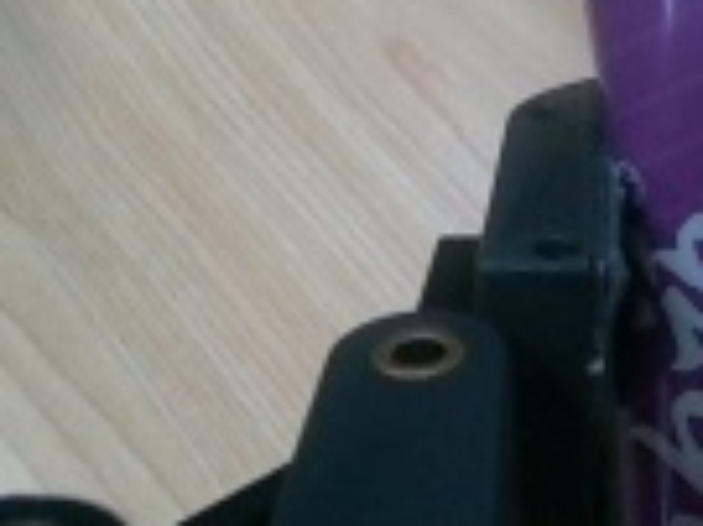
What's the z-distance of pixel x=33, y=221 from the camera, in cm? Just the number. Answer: 27.6
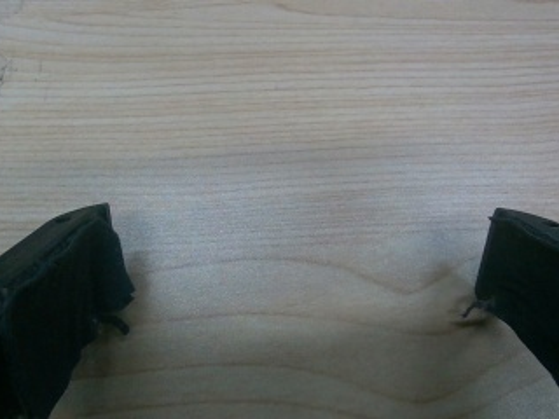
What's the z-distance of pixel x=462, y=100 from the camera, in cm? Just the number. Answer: 13.3
